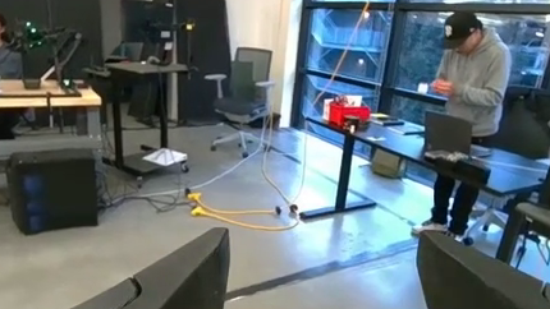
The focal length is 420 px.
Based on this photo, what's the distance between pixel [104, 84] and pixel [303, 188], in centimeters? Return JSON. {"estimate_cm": 193}
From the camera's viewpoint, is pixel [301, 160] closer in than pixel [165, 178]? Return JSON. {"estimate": false}
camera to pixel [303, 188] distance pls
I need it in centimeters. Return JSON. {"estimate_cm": 382}
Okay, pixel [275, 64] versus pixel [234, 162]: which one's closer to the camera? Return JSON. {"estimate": "pixel [234, 162]"}
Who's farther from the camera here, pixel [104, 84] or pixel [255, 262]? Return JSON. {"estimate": "pixel [104, 84]"}
